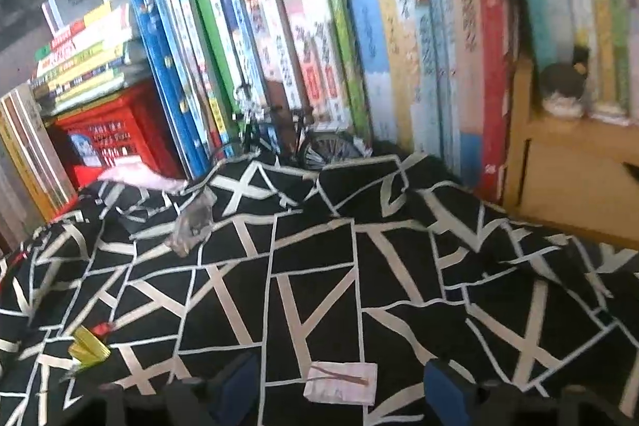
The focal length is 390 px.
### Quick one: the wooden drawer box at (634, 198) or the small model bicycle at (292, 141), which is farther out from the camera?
small model bicycle

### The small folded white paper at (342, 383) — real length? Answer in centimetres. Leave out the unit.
4.6

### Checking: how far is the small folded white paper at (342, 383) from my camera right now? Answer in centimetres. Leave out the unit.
23.8

